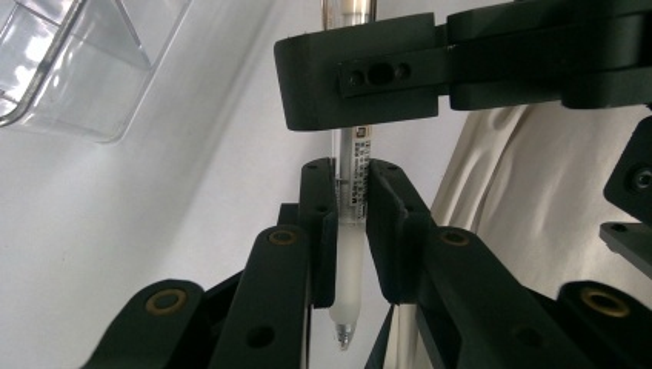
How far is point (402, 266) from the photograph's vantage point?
81 mm

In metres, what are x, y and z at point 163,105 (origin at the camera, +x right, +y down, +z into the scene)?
(-0.085, -0.041, 0.173)

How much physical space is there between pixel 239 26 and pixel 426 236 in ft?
0.533

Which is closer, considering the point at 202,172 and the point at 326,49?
the point at 326,49

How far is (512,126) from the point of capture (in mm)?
260

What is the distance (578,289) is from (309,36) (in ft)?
0.253

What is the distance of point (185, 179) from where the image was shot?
0.590 feet

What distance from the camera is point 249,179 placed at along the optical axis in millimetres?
193

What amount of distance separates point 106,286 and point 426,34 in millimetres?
187

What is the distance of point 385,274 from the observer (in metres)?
0.086

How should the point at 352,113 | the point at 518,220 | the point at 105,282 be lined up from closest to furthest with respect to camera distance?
the point at 352,113 < the point at 105,282 < the point at 518,220

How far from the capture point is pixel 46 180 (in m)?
0.157

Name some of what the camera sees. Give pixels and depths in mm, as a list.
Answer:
- printed label (354, 185): 105 mm

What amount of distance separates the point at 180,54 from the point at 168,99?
0.080 ft

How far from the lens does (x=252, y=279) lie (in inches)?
2.43

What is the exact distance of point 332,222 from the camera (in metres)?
0.081

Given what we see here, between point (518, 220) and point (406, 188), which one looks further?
point (518, 220)

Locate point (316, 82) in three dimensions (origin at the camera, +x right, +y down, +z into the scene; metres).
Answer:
(-0.003, -0.025, 0.083)
